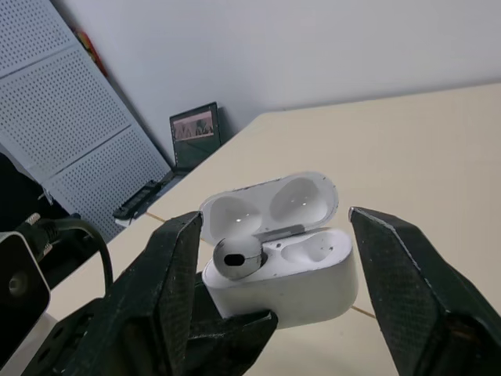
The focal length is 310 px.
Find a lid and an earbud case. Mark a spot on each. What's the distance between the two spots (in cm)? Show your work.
Lid: at (290, 205), depth: about 11.3 cm
Earbud case: at (307, 282), depth: about 9.7 cm
Gap across the image: about 2.4 cm
Depth gap = 11.3 - 9.7 = 1.6 cm
Straight-line distance = sqrt(gap across the image^2 + depth gap^2) = sqrt(2.4^2 + 1.6^2) = 2.9 cm
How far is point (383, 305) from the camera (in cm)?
8.1
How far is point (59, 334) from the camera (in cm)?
12.7
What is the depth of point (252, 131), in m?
0.767
